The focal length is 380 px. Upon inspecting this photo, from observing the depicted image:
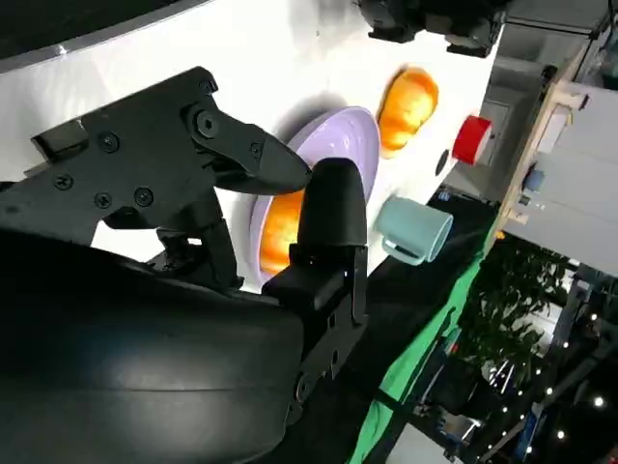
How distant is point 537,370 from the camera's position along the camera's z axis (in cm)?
473.1

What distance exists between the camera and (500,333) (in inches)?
160.20

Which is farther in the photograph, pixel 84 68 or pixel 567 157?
pixel 567 157

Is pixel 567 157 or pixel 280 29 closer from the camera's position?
pixel 280 29

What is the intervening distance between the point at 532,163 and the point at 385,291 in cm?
168.4

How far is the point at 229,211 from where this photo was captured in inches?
11.14

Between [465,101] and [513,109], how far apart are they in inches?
61.53

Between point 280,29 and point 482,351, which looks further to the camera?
point 482,351

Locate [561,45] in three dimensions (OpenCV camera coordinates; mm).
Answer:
(1310, -987, 1944)

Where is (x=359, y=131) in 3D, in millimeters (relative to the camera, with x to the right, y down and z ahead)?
(51, -104, 381)

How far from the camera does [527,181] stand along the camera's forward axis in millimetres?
2209

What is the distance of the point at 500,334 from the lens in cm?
406.9

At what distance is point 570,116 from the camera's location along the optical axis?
188.5cm

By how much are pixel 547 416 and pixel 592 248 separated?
317.2 cm

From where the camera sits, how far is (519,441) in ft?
15.01

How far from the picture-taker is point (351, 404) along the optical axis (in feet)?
2.74

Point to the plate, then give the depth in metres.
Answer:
(338, 144), 0.372 metres

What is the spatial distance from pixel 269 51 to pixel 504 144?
7.252ft
